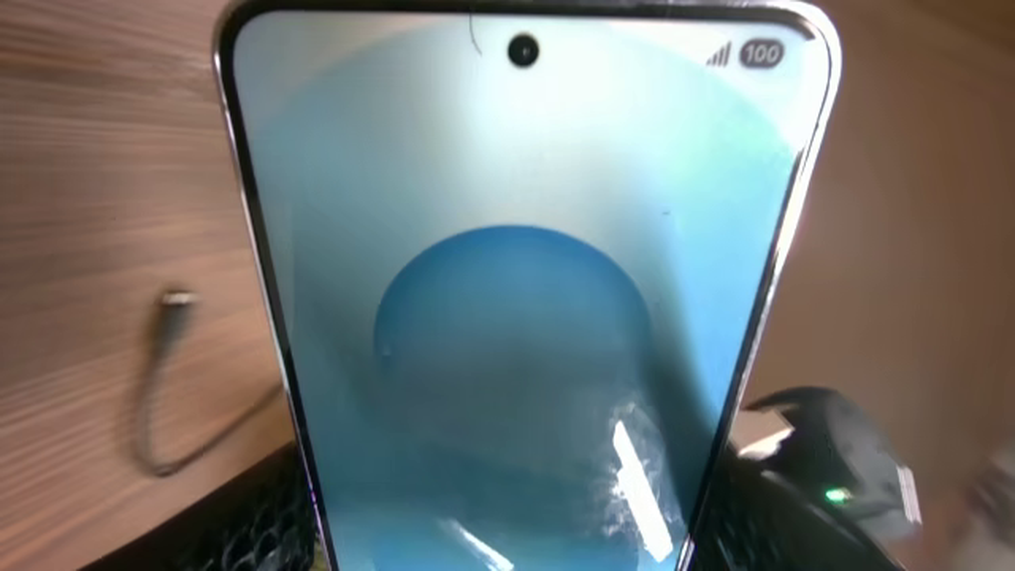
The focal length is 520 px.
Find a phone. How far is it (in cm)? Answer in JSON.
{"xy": [527, 164], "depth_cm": 6.6}
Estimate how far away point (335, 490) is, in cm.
8.8
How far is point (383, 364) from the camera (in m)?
0.078
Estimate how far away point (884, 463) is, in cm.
24.3
